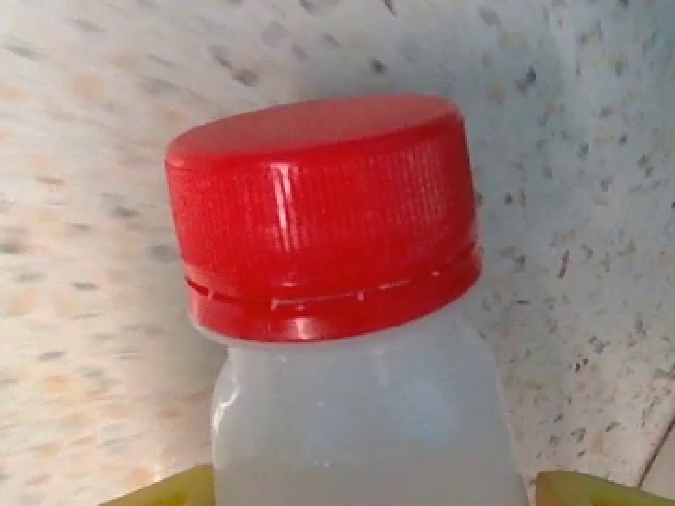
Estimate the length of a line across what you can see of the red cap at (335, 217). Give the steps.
Physical span: about 3.2 cm
Edges: (180, 243), (475, 194)
Span in the image = sqrt((475 - 180)^2 + (243 - 194)^2) = 299 px
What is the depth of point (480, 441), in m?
0.079
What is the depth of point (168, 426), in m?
0.110
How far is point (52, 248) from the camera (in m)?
0.095
